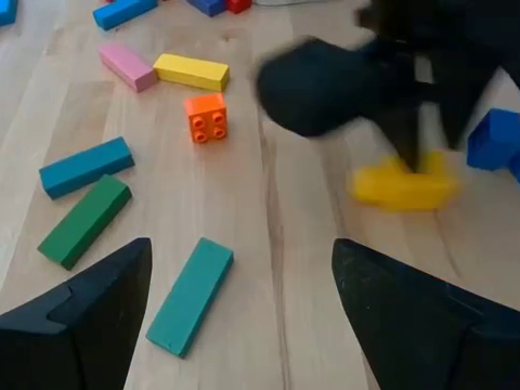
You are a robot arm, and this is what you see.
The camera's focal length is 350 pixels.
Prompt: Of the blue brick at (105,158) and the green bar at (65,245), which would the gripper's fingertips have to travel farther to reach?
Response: the blue brick

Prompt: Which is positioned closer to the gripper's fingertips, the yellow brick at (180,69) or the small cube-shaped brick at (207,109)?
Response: the small cube-shaped brick

